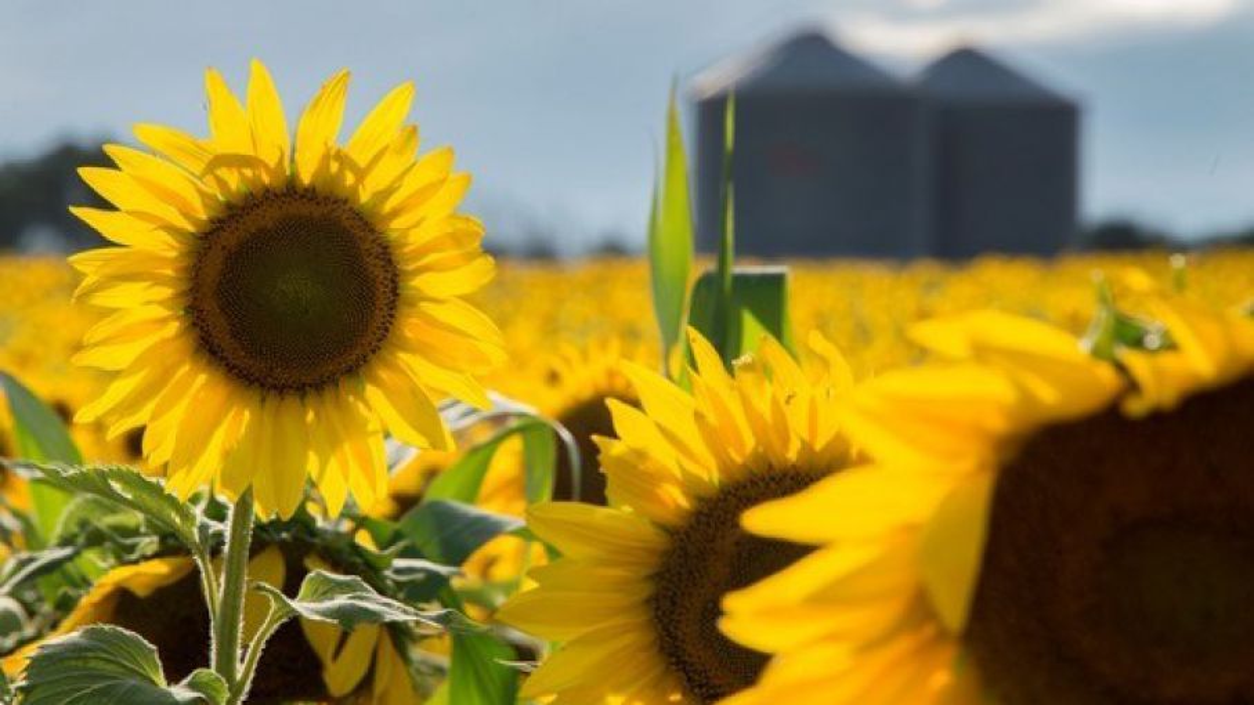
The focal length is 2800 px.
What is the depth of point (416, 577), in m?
1.452
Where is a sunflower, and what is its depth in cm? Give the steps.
Pixel: (282, 297)
Edges: (266, 513), (336, 73)
Size in the image = √((336 − 266)² + (513 − 73)²) = 446 px
Physical size ≈ 22.9 cm
Depth = focal length × physical size / size in the image = 2800 × 22.9 / 446 = 143.8 cm
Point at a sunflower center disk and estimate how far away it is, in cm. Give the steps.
Pixel: (292, 290)
Edges: (192, 313), (397, 271)
Size in the image = √((397 − 192)² + (313 − 271)²) = 209 px
Physical size ≈ 10.7 cm
Depth = focal length × physical size / size in the image = 2800 × 10.7 / 209 = 143.3 cm
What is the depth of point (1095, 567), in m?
1.092
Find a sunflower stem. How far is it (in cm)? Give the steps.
Pixel: (232, 590)
Edges: (227, 684), (246, 490)
Size in the image = √((246 − 227)² + (684 − 490)²) = 195 px
Physical size ≈ 9.4 cm
Depth = focal length × physical size / size in the image = 2800 × 9.4 / 195 = 135.0 cm
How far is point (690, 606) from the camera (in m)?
1.343
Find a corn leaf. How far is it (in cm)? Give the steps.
Pixel: (671, 237)
Edges: (665, 361), (674, 90)
Size in the image = √((674 − 665)² + (361 − 90)²) = 271 px
Physical size ≈ 16.0 cm
Depth = focal length × physical size / size in the image = 2800 × 16.0 / 271 = 165.3 cm
